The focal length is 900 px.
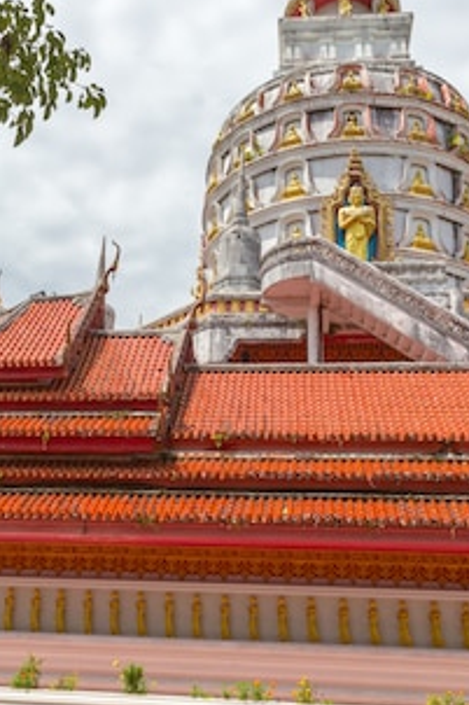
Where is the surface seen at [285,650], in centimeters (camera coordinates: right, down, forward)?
(54, 316, 978)

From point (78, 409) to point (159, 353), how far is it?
83.5 inches

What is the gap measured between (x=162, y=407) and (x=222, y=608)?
2852 mm

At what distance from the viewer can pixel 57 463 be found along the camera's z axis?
1171 cm

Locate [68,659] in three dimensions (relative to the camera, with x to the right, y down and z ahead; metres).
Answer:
(-1.84, 3.38, 10.02)

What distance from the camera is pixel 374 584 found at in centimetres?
1000

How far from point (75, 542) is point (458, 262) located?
92.4 feet

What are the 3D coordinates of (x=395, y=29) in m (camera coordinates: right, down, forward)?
(7.95, -16.04, 44.69)

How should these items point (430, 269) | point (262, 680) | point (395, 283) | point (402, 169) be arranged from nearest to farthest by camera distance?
point (262, 680) → point (395, 283) → point (430, 269) → point (402, 169)

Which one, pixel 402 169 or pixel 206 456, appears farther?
pixel 402 169

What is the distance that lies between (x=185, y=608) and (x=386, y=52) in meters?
39.4

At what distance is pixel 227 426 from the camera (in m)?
12.1

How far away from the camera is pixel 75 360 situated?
13.4m

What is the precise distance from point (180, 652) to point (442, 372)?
5.84 m

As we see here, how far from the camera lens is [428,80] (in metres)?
39.3

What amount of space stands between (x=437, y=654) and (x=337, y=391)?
4434 millimetres

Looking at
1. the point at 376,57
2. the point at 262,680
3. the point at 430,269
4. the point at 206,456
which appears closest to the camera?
the point at 262,680

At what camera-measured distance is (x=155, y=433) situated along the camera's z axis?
11444 millimetres

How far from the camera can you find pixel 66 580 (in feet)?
34.3

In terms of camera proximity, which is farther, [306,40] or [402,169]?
[306,40]

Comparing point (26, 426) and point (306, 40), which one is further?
point (306, 40)

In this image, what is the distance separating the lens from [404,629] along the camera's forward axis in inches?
389

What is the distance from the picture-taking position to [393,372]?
13.6 m
